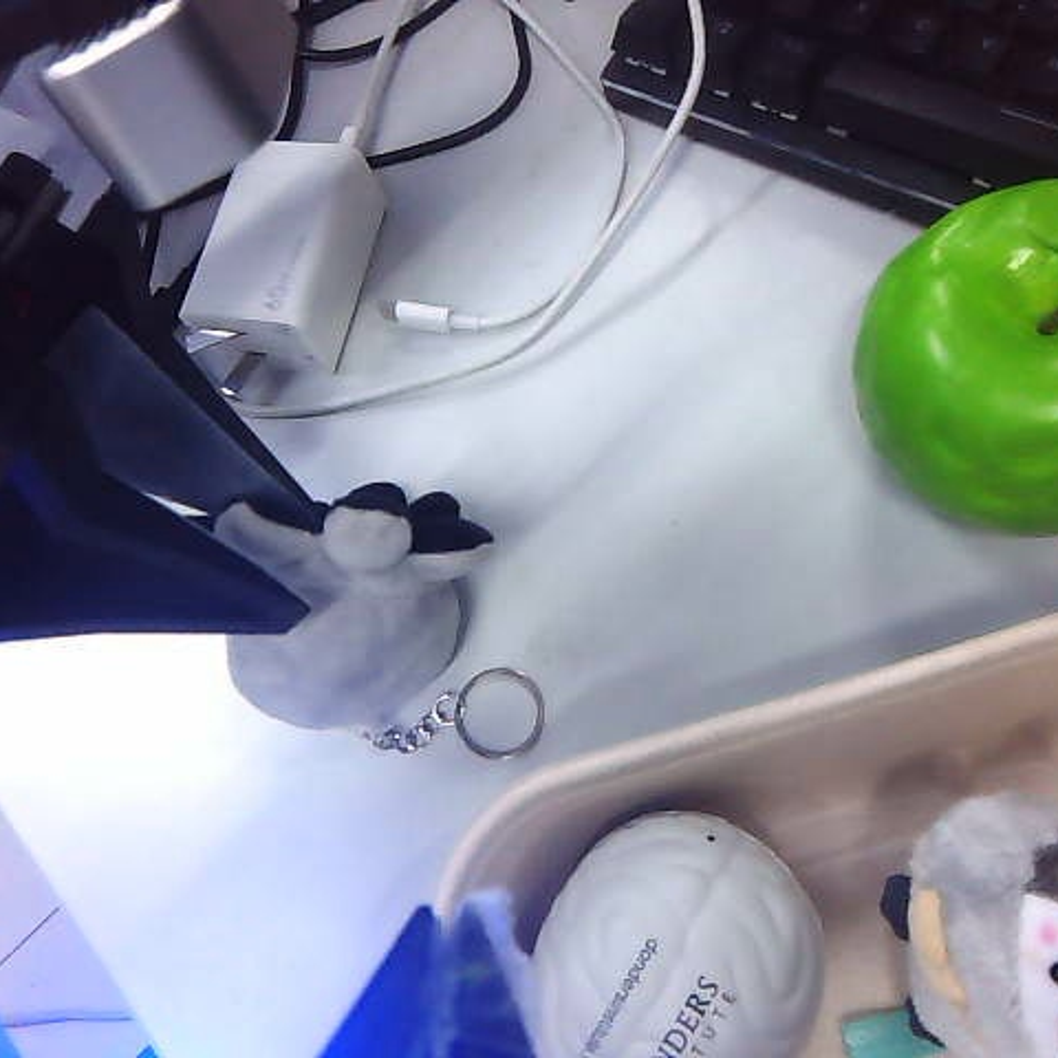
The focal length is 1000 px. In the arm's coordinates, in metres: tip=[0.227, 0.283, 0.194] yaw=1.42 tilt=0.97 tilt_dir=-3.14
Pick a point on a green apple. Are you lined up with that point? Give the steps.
Green apple: at (1041, 373)
Going straight down, the gripper lands at: (627, 942)
Error right in the picture ≈ 0.091 m
Error up in the picture ≈ 0.111 m
Picture right, in the arm's axes = (cos(yaw), sin(yaw)) = (cos(1.42), sin(1.42)) = (0.150, 0.989)
Picture up, in the arm's axes = (-sin(yaw), cos(yaw)) = (-0.989, 0.150)
Move = error right × picture right + error up × picture up = 0.091 × (0.150, 0.989) + 0.111 × (-0.989, 0.150) = (-0.096, 0.107) m
New position = tip + move = (0.227, 0.283) + (-0.096, 0.107) = (0.131, 0.390) m
Length of the move = √((-0.096)² + 0.107²) = 0.144 m
Lined up (within 0.02 m)? 0.144 ≥ 0.02, so no
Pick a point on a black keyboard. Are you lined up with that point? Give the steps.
Black keyboard: at (904, 104)
Going straight down, the gripper lands at: (627, 942)
Error right in the picture ≈ 0.079 m
Error up in the picture ≈ 0.215 m
Picture right, in the arm's axes = (cos(yaw), sin(yaw)) = (cos(1.42), sin(1.42)) = (0.150, 0.989)
Picture up, in the arm's axes = (-sin(yaw), cos(yaw)) = (-0.989, 0.150)
Move = error right × picture right + error up × picture up = 0.079 × (0.150, 0.989) + 0.215 × (-0.989, 0.150) = (-0.201, 0.110) m
New position = tip + move = (0.227, 0.283) + (-0.201, 0.110) = (0.026, 0.393) m
Length of the move = √((-0.201)² + 0.110²) = 0.229 m
Lined up (within 0.02 m)? 0.229 ≥ 0.02, so no
